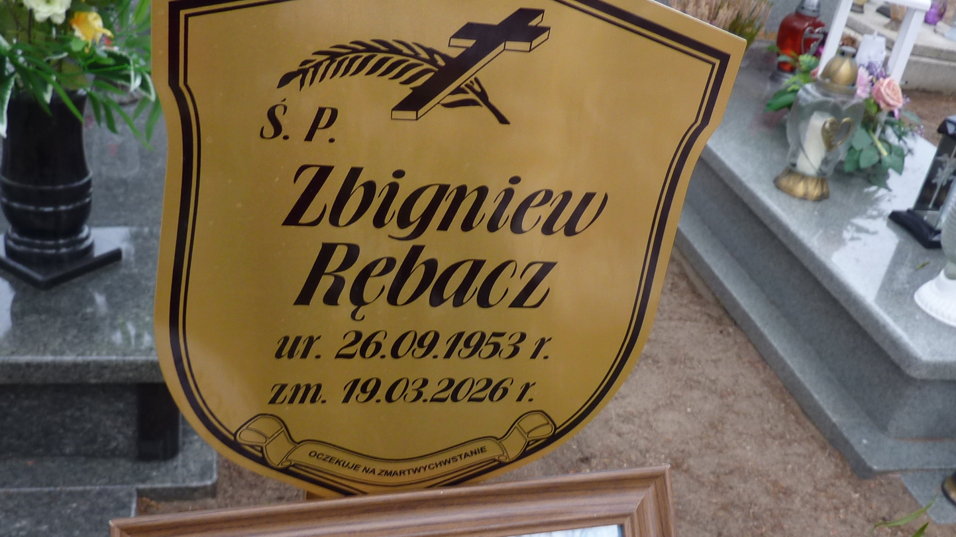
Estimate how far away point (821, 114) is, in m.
2.255
